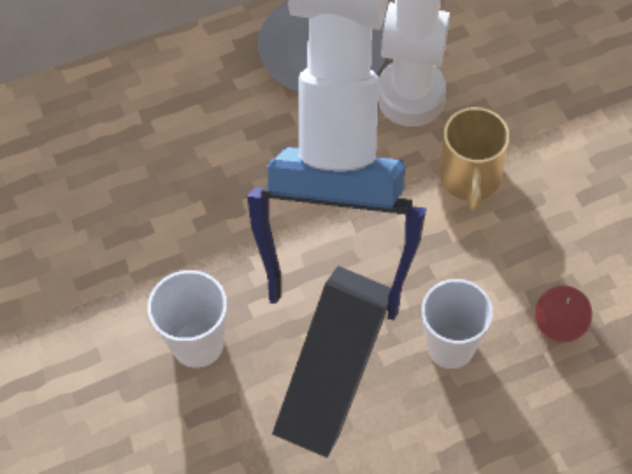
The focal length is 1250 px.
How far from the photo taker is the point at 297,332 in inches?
54.28

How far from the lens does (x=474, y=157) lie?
4.848 ft

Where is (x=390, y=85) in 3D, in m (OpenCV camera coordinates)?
(0.089, -0.180, 1.493)

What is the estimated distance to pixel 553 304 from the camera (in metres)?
1.32

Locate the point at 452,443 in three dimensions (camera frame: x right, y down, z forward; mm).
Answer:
(143, 218, 1312)

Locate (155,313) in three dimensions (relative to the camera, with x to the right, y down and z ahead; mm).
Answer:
(-165, 79, 1307)

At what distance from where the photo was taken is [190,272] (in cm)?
130.8

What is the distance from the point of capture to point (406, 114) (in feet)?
4.86

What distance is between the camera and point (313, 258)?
1422mm

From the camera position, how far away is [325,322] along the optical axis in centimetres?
102.8

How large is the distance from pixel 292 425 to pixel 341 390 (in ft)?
0.19

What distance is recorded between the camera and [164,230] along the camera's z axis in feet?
4.74

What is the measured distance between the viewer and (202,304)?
1.35 m
